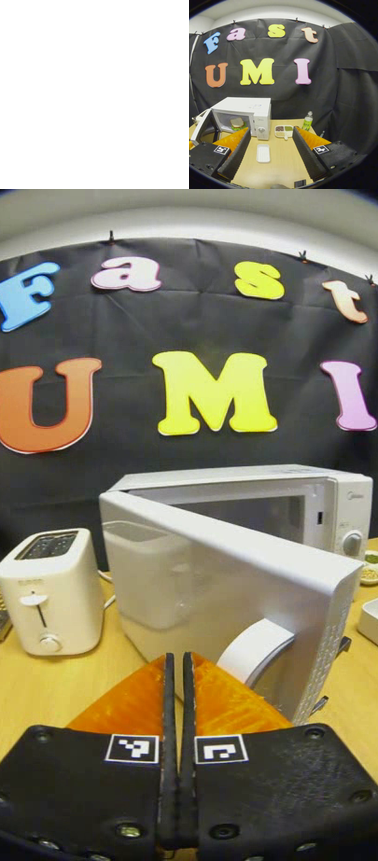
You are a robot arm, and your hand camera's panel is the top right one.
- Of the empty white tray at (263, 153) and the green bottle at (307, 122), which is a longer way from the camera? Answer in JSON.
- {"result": "green bottle"}
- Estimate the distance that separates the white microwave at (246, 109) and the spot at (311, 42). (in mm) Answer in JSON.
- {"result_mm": 982}
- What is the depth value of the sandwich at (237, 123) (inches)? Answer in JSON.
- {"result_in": 21}
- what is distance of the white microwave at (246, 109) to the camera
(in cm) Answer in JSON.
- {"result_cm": 47}
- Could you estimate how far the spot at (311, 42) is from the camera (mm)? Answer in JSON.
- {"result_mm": 734}
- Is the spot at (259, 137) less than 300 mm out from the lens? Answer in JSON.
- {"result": false}
